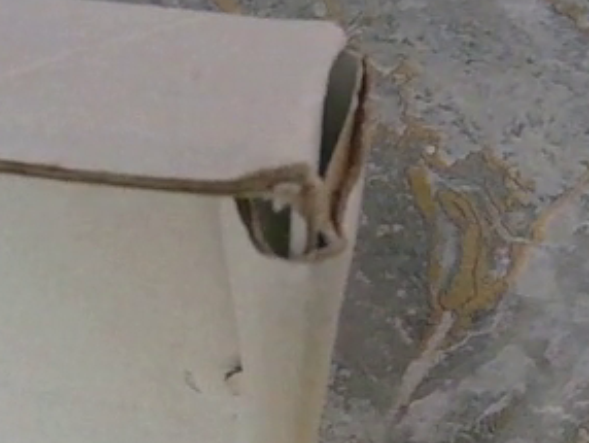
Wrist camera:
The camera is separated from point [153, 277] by 5 inches.
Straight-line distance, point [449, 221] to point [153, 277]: 2 inches.
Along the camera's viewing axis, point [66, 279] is 5 inches out.
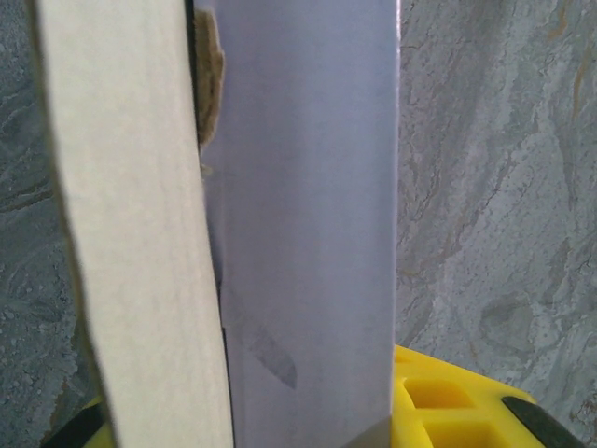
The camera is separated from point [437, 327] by 8 inches.
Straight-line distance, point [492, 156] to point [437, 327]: 4 inches.
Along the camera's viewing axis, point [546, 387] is 8 inches out.
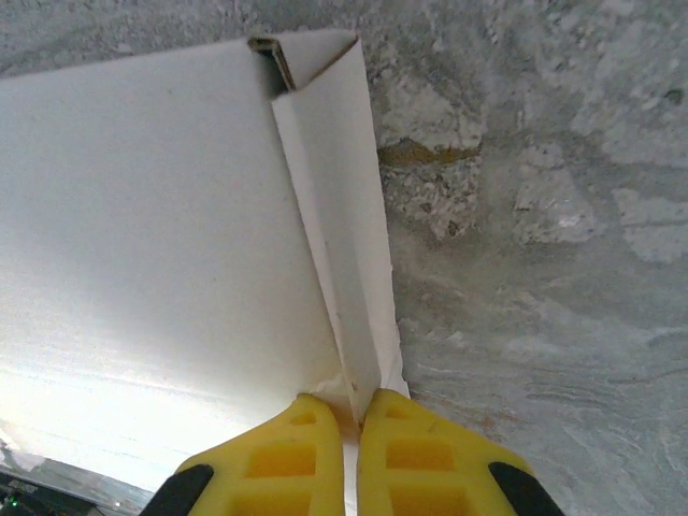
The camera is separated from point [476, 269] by 3 inches.
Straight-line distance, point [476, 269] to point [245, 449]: 2 inches.
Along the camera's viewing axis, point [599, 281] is 3 inches out.
